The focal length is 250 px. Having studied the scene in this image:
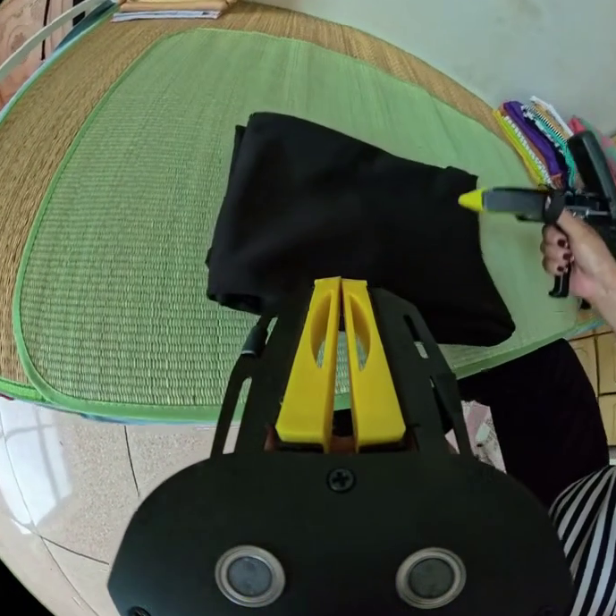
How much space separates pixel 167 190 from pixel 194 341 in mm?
194

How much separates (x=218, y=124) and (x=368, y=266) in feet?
1.05

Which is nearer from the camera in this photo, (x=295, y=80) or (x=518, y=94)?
(x=295, y=80)

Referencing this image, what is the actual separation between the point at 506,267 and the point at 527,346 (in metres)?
0.17

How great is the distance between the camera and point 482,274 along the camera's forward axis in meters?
0.36

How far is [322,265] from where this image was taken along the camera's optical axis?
0.874 ft

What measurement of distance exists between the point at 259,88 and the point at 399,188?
32.0cm

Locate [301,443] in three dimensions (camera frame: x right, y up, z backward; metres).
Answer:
(-0.003, -0.038, -0.065)

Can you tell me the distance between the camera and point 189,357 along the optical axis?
0.25 m

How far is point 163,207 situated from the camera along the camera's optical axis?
273 mm

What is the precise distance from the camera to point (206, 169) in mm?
300

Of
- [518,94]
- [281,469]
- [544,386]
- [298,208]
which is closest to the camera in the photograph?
[281,469]

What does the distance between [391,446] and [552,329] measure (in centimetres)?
70.0

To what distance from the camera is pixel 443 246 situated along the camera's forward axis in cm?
34.6

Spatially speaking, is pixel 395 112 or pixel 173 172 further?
pixel 395 112

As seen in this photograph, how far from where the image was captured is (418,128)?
458mm

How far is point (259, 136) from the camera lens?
25.9 centimetres

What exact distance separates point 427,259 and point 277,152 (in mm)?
247

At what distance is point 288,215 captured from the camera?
0.26 m

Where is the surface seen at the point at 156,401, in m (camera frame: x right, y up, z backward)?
(-0.157, -0.095, -0.226)

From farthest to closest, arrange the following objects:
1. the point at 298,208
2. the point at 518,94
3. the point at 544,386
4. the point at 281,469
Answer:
the point at 518,94, the point at 544,386, the point at 298,208, the point at 281,469

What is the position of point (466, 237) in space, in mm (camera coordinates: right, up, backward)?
(275, 123, -374)
